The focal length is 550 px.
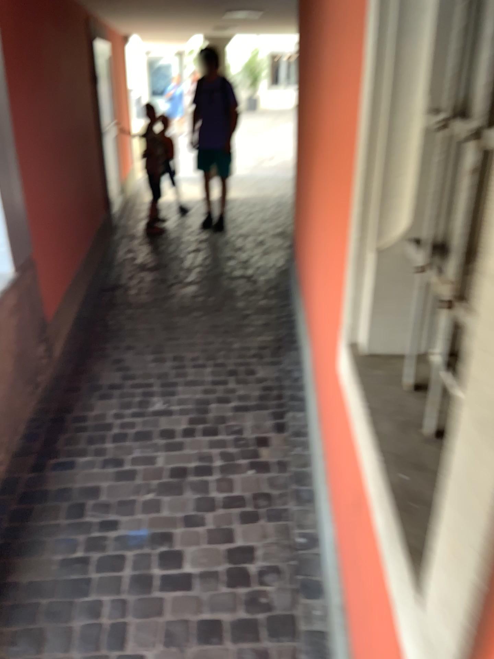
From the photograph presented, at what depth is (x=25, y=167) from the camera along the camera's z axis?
2.79m

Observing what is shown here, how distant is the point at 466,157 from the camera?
3.72ft

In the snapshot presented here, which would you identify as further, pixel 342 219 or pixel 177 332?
pixel 177 332

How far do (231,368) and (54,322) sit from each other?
1088 millimetres

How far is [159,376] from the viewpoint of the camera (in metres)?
3.02

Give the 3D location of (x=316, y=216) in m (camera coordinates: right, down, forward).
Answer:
(0.34, -0.52, 2.70)

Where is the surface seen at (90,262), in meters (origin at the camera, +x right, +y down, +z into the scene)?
(-1.30, -0.50, 4.63)

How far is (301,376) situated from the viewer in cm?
301

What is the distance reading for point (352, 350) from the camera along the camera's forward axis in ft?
4.39

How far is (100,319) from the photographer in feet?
12.2

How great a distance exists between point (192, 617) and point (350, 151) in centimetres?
141

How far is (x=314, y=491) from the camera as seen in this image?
7.06 feet

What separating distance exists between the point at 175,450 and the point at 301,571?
0.82 meters

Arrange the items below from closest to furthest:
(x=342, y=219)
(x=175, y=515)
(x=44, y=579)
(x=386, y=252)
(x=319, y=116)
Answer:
(x=386, y=252) → (x=342, y=219) → (x=44, y=579) → (x=175, y=515) → (x=319, y=116)

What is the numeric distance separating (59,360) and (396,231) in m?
2.40

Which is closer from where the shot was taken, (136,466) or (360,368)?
(360,368)

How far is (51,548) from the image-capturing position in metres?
1.92

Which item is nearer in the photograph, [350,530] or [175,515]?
[350,530]

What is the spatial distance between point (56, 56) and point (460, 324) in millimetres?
3616

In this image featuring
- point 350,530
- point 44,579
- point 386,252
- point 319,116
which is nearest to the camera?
point 386,252

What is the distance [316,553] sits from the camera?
6.11 feet

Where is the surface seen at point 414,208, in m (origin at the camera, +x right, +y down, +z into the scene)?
(0.35, -0.24, 1.17)

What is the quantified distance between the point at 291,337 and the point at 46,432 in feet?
5.16
